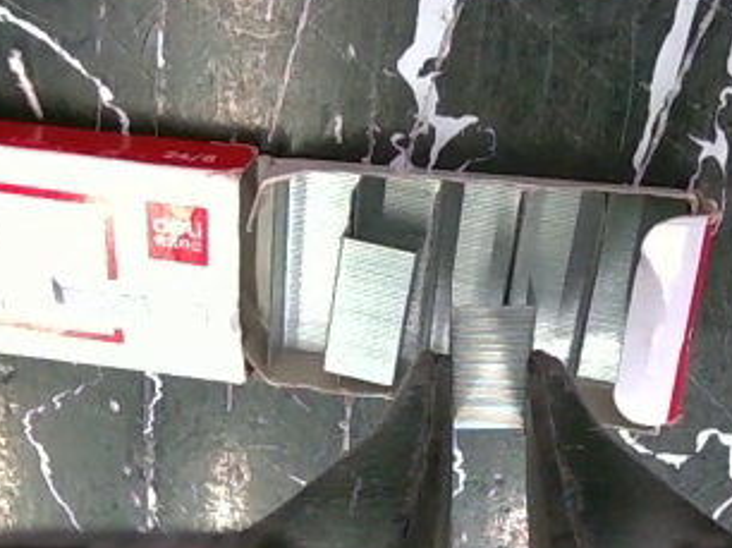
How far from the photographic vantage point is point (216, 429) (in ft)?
0.607

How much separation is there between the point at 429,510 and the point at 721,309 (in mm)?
82

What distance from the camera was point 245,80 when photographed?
0.151 metres

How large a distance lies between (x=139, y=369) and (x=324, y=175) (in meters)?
0.047

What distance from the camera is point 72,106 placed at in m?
0.161

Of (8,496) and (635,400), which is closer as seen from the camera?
(635,400)

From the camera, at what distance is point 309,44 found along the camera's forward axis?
5.74 inches

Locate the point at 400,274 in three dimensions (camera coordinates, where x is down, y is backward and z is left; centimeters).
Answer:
(0.0, -15.3, -0.6)

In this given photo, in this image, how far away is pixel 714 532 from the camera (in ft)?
0.252

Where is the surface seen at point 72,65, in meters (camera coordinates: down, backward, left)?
(-0.033, -0.157, 0.046)

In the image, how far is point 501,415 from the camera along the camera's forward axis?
0.457 ft

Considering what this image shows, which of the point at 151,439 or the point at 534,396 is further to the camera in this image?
the point at 151,439

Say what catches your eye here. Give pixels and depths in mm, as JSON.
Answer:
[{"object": "open red-and-white staple packet", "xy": [32, 252], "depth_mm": 160}]

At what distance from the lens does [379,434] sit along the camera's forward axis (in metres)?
0.110

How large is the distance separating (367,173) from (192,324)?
0.039 m

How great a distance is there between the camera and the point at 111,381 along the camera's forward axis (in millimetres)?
186

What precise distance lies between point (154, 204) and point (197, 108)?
1.7 cm

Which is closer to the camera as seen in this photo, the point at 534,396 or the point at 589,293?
the point at 534,396
